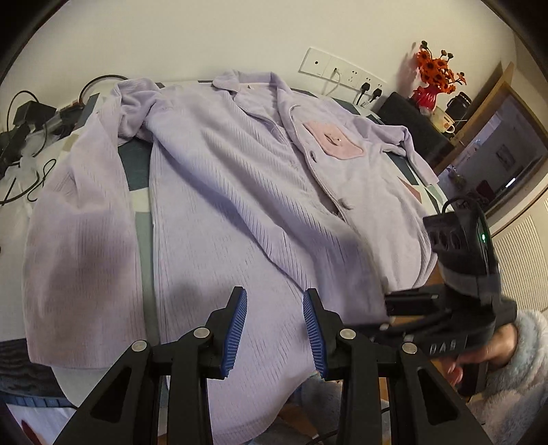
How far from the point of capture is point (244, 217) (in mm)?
213

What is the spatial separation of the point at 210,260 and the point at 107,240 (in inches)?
4.16

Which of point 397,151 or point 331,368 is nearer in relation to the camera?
point 331,368

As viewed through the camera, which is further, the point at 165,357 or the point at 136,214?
the point at 136,214

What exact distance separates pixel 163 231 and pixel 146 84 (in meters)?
0.264

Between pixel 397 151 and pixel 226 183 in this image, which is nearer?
pixel 226 183

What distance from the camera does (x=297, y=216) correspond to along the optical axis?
209mm

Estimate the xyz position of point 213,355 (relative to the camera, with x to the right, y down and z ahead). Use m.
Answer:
(-0.023, 0.047, 0.070)

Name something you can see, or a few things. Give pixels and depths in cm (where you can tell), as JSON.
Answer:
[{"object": "fluffy sleeve", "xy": [522, 355]}, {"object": "patterned cloth", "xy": [140, 170], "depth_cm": 21.9}, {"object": "red vase", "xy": [426, 99]}, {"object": "lilac button-front pyjama shirt", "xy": [239, 188], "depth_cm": 23.1}, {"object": "pink chest pocket", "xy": [332, 140]}]

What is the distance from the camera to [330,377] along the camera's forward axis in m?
0.066

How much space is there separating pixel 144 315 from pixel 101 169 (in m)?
0.166

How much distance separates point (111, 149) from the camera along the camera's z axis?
0.599ft

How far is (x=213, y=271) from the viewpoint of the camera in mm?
185

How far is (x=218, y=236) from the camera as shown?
0.204 m

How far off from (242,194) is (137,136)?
19.1 centimetres

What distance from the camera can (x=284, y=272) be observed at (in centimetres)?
20.8

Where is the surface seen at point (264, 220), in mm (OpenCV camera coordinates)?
(-10, -14, 213)

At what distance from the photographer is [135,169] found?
0.218 metres
